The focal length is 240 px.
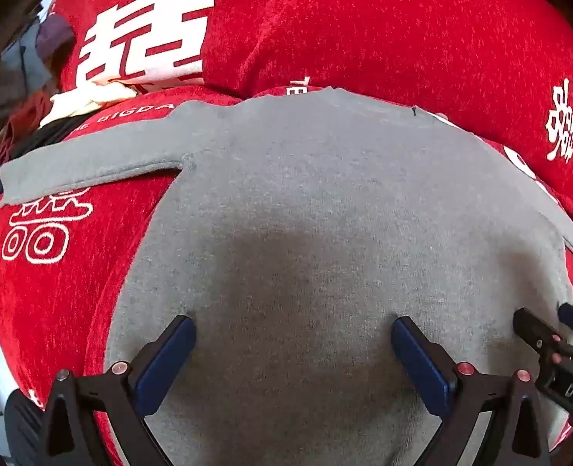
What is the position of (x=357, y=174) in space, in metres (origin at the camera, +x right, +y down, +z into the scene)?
(0.057, -0.048, 0.183)

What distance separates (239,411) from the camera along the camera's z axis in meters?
0.087

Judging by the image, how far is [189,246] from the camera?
140 millimetres

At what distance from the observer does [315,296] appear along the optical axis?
122mm

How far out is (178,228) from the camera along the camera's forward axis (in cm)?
14.8

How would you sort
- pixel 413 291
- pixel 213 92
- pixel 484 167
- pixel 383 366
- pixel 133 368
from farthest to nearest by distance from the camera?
pixel 213 92, pixel 484 167, pixel 413 291, pixel 383 366, pixel 133 368

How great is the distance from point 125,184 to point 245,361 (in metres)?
0.205

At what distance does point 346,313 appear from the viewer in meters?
0.116

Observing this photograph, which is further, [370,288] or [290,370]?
[370,288]

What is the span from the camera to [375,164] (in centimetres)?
19.3

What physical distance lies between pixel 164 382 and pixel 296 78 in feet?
1.321

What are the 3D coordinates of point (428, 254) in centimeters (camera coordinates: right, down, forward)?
(9.4, 1.3, 13.8)

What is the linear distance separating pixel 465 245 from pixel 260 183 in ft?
0.538

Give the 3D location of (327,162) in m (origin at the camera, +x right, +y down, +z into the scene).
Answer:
(0.034, -0.059, 0.190)

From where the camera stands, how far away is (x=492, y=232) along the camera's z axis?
15.2cm

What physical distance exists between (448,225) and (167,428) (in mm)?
227

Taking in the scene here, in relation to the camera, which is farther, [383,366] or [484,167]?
[484,167]

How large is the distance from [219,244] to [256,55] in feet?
1.075

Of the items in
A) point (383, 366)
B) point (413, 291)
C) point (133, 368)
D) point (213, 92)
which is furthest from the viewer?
point (213, 92)

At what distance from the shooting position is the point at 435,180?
18.5 centimetres

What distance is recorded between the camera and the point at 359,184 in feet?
0.578

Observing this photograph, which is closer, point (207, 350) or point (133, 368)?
point (133, 368)

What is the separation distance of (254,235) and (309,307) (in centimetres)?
5.6
